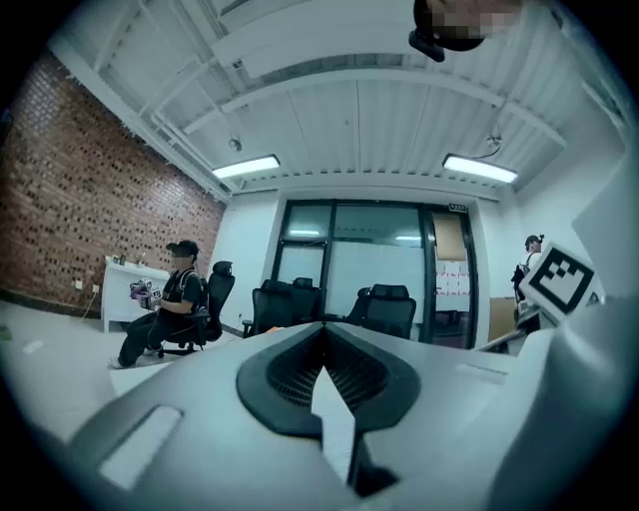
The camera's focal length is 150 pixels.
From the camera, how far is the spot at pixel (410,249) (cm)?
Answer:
Depth: 220.7 centimeters.
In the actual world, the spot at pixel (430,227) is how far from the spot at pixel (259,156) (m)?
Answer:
Just about 3.058 meters.
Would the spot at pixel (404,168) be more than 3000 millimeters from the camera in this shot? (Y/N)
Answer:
N.
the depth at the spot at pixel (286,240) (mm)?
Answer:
2624 millimeters or so.
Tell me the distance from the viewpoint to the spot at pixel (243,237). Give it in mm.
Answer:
Approximately 2516 millimeters.
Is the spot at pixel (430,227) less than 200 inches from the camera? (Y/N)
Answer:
Y.
